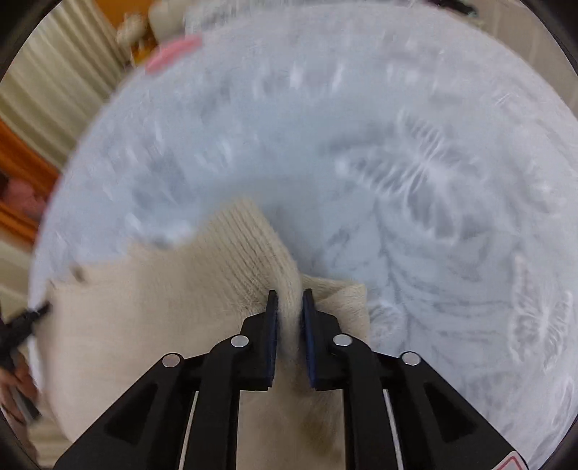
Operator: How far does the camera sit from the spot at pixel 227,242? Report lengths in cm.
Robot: Depth: 14.7 centimetres.
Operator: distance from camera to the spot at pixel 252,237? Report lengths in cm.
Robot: It's 14.1 centimetres away.
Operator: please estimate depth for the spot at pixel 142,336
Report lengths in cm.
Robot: That's 15.1 centimetres.
